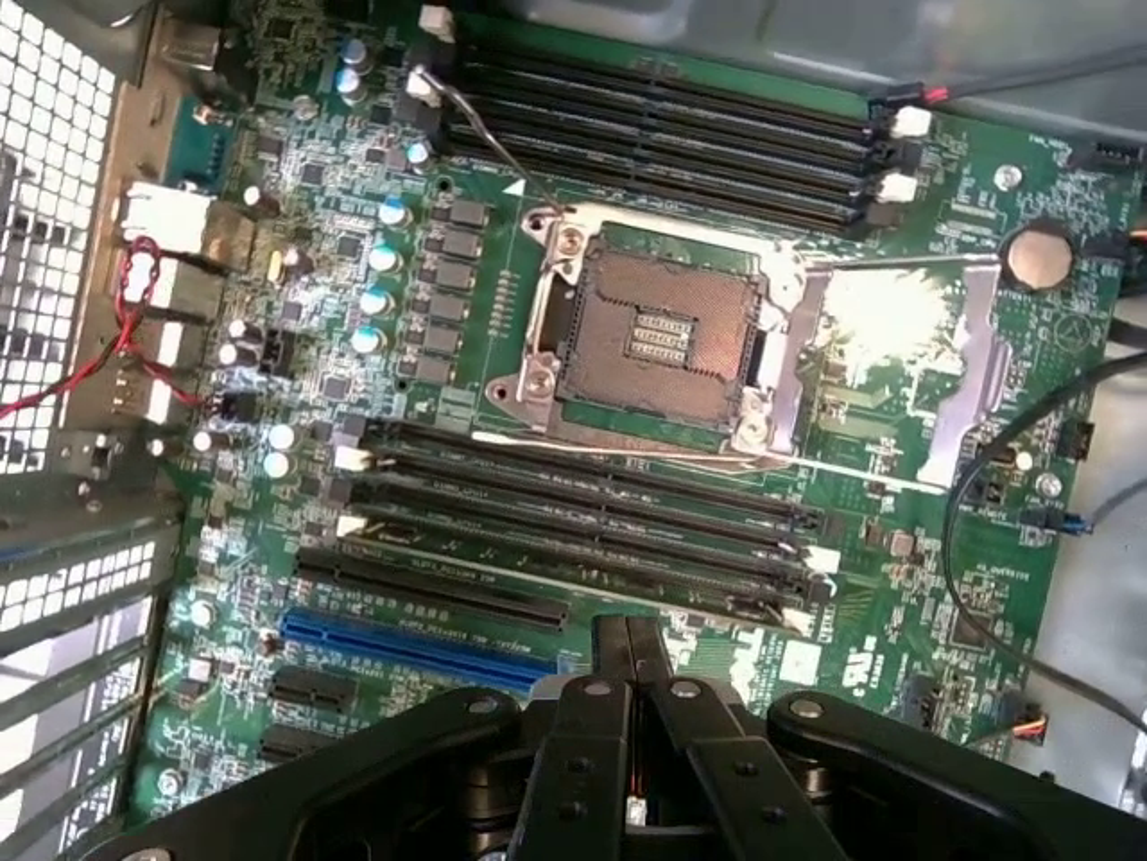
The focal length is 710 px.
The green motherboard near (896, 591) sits 23 cm from the camera.
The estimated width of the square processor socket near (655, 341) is 6 cm.
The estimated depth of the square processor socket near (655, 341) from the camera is 23 cm.
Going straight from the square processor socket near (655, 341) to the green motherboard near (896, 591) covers 11 cm.
